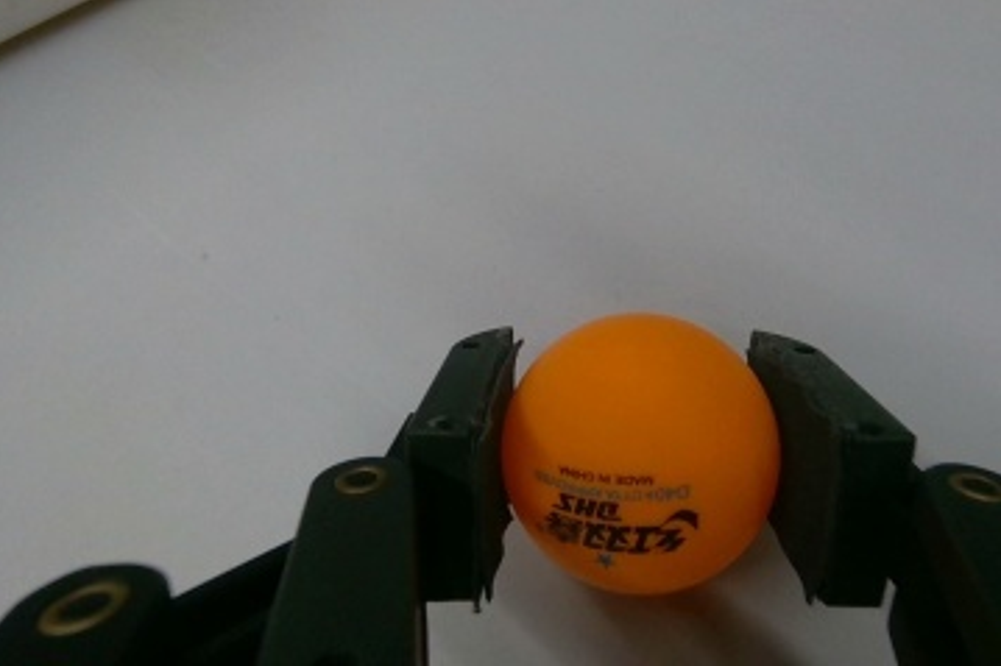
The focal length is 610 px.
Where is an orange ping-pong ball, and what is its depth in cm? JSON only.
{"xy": [639, 452], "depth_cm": 6.2}
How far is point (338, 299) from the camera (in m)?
0.14
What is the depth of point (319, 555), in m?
0.06
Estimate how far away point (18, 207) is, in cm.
16.3
